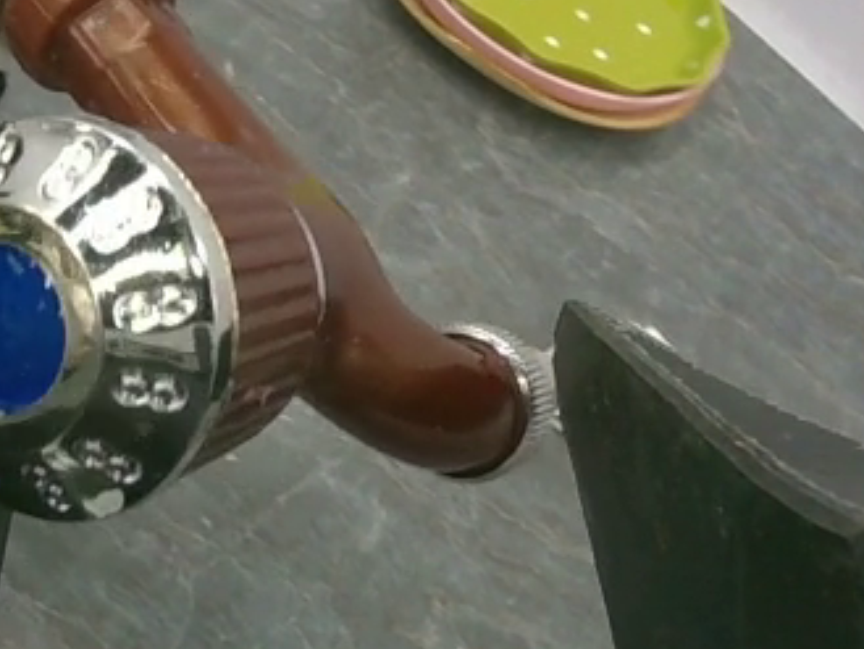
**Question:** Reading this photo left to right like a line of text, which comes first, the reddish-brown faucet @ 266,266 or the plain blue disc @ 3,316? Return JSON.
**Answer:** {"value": "the plain blue disc"}

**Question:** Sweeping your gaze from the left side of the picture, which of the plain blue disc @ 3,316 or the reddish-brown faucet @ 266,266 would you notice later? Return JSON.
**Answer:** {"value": "the reddish-brown faucet"}

